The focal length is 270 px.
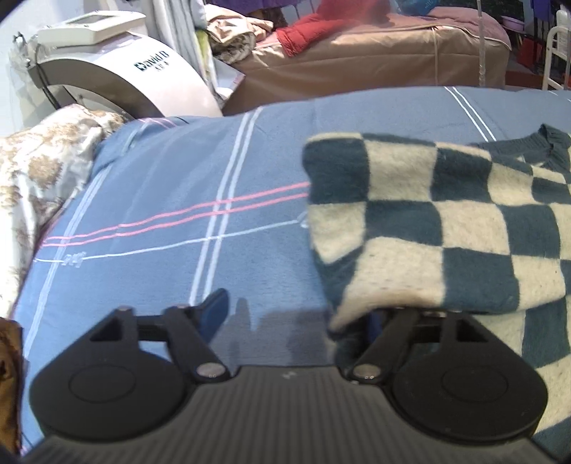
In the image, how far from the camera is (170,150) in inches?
14.34

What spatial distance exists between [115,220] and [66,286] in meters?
0.113

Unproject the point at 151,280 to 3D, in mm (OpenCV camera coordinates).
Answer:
(-123, 47, 218)

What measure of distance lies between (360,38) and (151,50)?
0.695 m

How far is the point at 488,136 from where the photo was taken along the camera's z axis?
0.216m

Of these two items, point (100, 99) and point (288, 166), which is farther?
point (100, 99)

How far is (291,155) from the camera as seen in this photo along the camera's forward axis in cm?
27.4

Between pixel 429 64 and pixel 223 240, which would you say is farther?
pixel 429 64

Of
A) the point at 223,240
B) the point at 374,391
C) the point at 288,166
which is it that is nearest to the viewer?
the point at 374,391

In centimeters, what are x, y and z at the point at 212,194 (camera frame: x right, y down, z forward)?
(-7.8, -3.6, 26.9)

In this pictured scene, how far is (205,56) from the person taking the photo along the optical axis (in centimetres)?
76.7

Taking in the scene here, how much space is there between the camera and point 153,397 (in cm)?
4.5

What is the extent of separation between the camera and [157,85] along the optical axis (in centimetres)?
56.3

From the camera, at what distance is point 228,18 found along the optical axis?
0.811m

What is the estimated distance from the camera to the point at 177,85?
64.2 centimetres

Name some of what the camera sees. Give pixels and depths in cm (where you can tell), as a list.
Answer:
- white machine (118,75): 46.6 cm
- floral pillow (42,178)
- blue striped bedsheet (178,200): 28.0 cm

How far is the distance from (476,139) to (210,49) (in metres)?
0.903

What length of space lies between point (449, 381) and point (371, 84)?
101.1 cm
